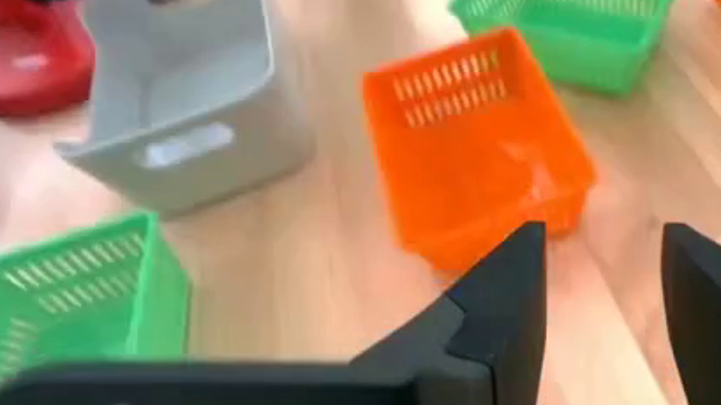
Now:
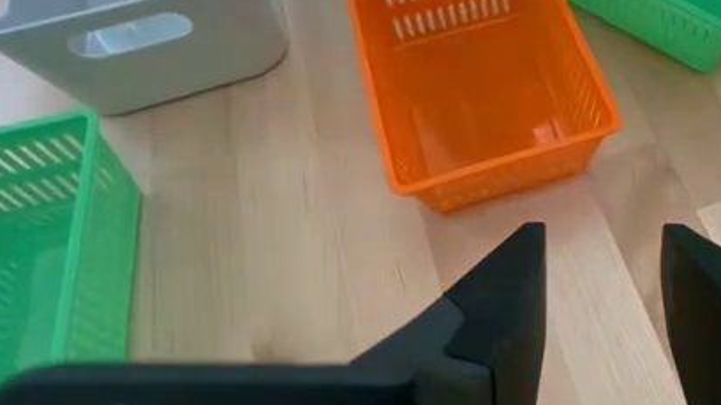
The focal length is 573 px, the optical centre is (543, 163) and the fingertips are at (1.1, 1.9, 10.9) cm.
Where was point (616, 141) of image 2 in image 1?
[601, 194]
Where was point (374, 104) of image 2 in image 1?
[386, 182]
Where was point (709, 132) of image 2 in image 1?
[686, 183]
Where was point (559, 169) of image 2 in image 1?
[552, 222]
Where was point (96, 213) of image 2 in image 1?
[154, 299]
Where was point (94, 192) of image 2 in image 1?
[152, 281]
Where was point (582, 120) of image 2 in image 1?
[569, 178]
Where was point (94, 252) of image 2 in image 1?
[152, 333]
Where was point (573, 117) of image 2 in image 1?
[561, 176]
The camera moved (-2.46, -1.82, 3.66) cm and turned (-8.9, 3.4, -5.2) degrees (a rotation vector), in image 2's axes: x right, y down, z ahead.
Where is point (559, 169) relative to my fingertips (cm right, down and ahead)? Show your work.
Match in image 1: (552, 222)
Lens distortion: small
With the camera's turn undone = (552, 222) rotated by (8.9, -3.4, 5.2) degrees = (517, 132)
Disparity in x = 517 - 559 = -42 px
Pixels from centre = 517 - 543 = -26 px
Depth = (focal length × move right - pixels from centre × move ahead) / disparity = (573 × (-2.46) - (-26) × 3.66) / (-42) = (-1409.58 - (-95.16)) / (-42) = -1314.42 / (-42) = 31.3 cm
Right of the camera = (x - centre x) × depth / focal length = (559 - 543) × 31.3 / 573 = 0.9 cm
Down from the camera = (y - centre y) × depth / focal length = (169 - 163) × 31.3 / 573 = 0.3 cm
Offset = (right, down, depth) - fingertips = (0.9, 0.3, 31.3) - (1.1, 1.9, 10.9) = (-0.2, -1.6, 20.4) cm
Would the fingertips close on that exact spot? no
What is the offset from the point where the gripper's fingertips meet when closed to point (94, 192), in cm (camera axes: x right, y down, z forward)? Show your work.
Match in image 1: (152, 281)
Lens distortion: small
With the camera's turn undone = (152, 281) rotated by (8.9, -3.4, 5.2) degrees = (101, 155)
Disparity in y = 155 - 192 = -37 px
Pixels from centre = 155 - 163 = -8 px
Depth = (focal length × move down - pixels from centre × move ahead) / disparity = (573 × (-1.82) - (-8) × 3.66) / (-37) = (-1042.86 - (-29.28)) / (-37) = -1013.58 / (-37) = 27.4 cm
Right of the camera ≈ -21.8 cm
Down from the camera ≈ 1.4 cm
Offset = (right, down, depth) - fingertips = (-21.8, 1.4, 27.4) - (1.1, 1.9, 10.9) = (-22.9, -0.5, 16.5) cm
Would the fingertips close on that exact spot? no
